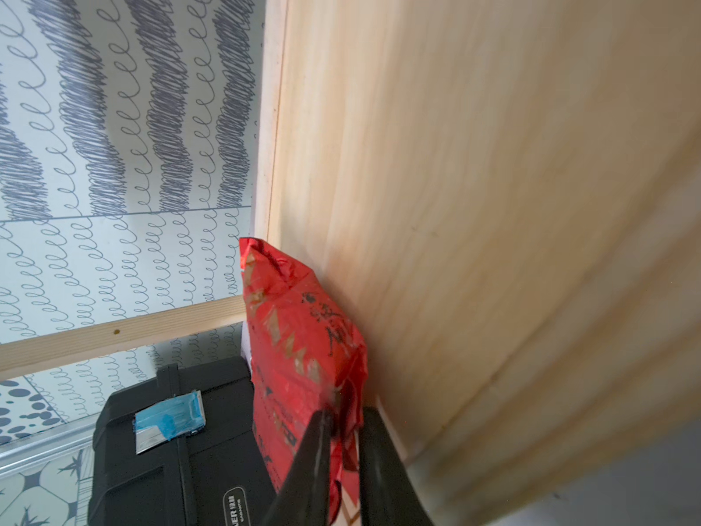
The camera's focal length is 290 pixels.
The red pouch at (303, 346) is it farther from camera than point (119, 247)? no
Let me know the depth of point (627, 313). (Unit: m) Its depth is about 0.043 meters.
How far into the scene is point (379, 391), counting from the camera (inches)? Somewhere near 4.1 inches.
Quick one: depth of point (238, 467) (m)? Around 0.334 meters.
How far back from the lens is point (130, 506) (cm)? Looks like 28.8 centimeters.
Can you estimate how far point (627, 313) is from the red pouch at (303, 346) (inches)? I get 3.0 inches.
